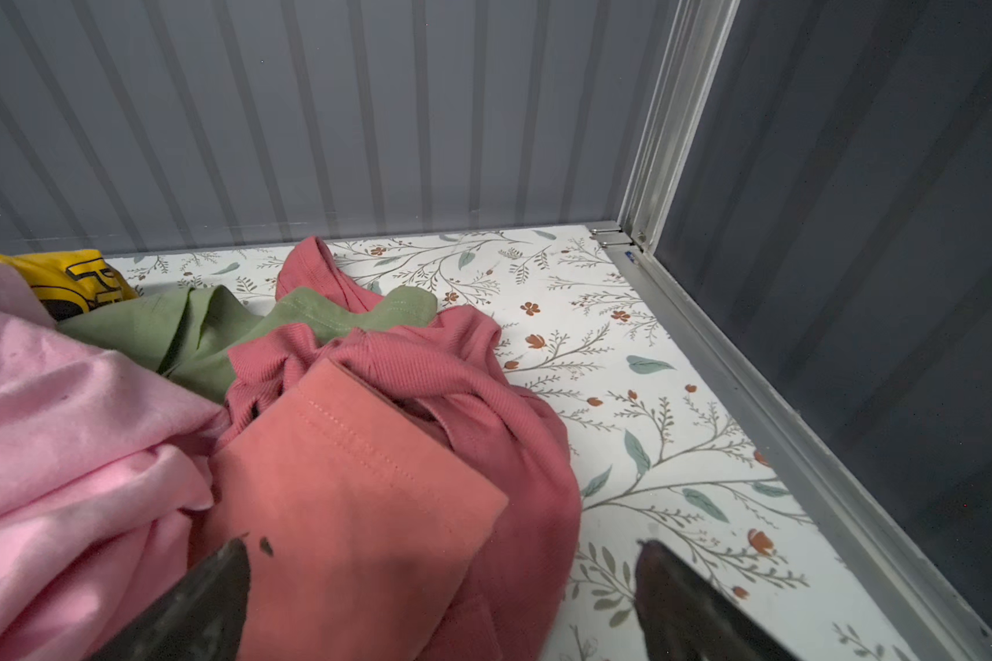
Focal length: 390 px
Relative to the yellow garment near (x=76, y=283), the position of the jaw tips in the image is lower.
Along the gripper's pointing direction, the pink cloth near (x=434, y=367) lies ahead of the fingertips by 3.2 in.
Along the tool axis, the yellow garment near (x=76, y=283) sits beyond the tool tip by 7.1 in.
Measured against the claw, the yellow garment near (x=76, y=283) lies left.
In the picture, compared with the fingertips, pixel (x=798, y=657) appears lower.
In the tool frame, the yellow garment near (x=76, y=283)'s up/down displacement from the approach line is 0.2 in up.
